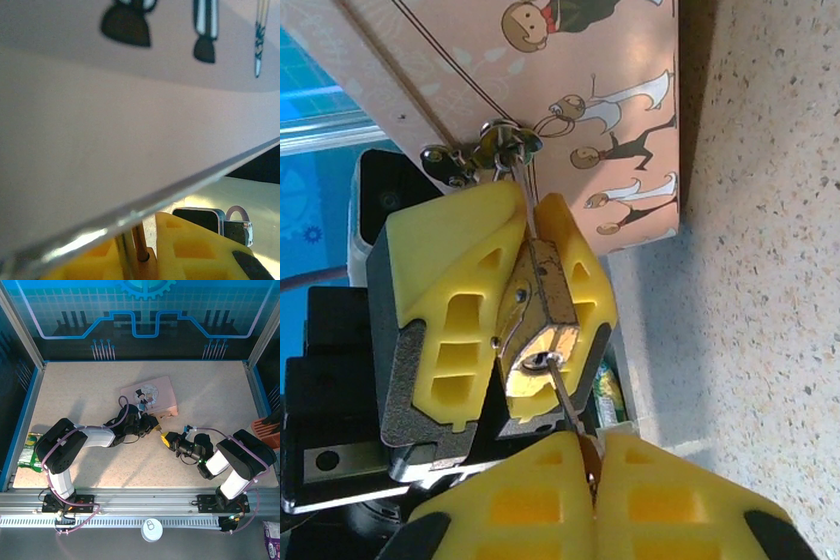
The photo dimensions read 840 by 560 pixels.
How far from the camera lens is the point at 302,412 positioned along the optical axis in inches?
5.44

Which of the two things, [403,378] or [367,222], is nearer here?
[403,378]

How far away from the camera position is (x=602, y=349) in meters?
0.14

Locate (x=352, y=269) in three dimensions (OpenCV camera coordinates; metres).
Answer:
(-0.082, -0.004, 0.190)

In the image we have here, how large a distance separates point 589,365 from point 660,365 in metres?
0.24

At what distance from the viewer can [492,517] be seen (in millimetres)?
67

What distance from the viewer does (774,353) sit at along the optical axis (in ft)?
0.58

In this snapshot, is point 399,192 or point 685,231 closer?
point 399,192

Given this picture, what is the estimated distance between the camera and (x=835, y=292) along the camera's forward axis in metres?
0.13

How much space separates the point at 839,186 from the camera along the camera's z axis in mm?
123

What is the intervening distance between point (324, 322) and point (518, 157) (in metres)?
0.08

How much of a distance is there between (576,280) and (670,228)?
12.4 cm

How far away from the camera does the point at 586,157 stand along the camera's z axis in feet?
0.53

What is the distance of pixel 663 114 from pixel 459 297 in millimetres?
89

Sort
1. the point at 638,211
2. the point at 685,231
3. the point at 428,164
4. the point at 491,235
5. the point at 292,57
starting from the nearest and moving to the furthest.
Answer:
the point at 491,235 → the point at 428,164 → the point at 638,211 → the point at 685,231 → the point at 292,57

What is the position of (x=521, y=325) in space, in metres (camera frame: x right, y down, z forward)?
(-0.008, 0.010, 0.104)

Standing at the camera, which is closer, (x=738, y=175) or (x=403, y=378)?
(x=403, y=378)

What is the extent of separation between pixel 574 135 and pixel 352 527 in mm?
190

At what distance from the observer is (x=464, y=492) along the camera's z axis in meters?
0.07

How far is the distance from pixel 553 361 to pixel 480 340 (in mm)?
22

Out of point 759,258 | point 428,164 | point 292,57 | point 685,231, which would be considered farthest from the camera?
point 292,57

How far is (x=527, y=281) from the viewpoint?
10.5 centimetres

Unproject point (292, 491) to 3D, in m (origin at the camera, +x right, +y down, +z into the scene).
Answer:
(-0.073, 0.058, 0.131)
